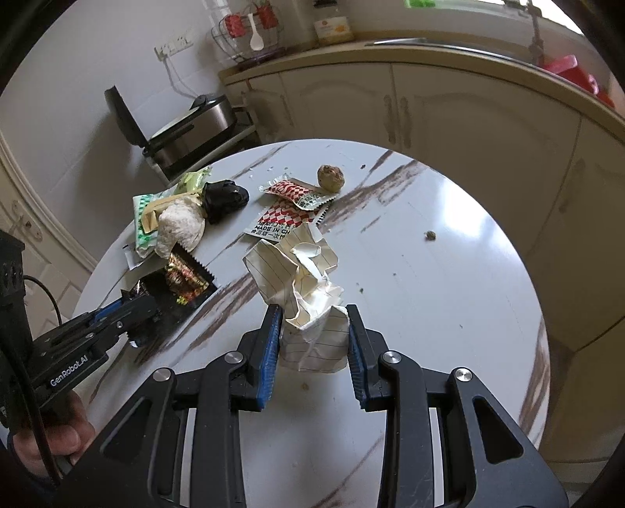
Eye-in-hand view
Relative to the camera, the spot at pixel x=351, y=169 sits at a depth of 0.24 m.
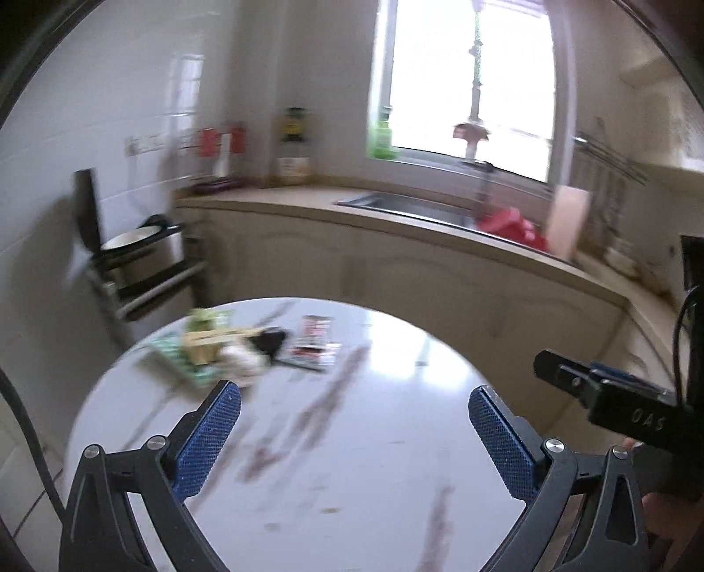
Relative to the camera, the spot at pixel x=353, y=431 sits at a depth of 0.25 m.
